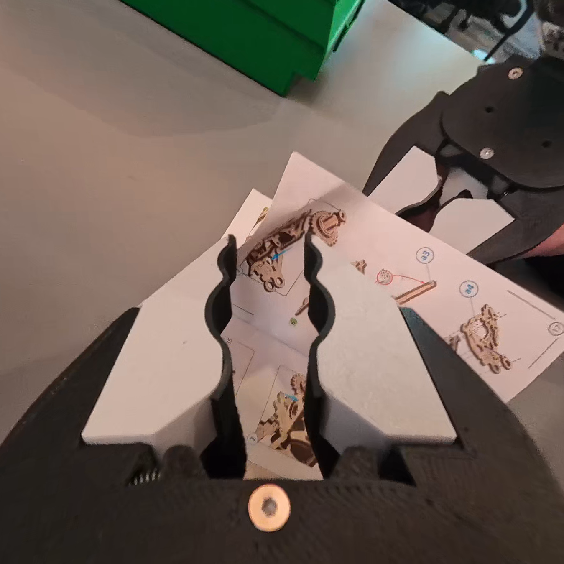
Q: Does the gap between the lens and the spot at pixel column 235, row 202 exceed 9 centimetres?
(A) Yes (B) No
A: (A)
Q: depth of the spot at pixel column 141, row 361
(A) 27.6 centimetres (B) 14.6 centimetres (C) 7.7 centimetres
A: (C)
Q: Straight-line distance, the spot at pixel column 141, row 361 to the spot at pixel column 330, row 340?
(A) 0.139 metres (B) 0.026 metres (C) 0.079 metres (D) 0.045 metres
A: (D)
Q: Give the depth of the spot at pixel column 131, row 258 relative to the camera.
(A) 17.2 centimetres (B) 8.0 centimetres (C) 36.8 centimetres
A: (A)
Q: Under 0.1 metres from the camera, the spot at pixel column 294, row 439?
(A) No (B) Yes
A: (A)
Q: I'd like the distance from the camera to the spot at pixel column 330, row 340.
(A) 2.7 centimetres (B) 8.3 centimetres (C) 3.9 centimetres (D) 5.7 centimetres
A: (B)
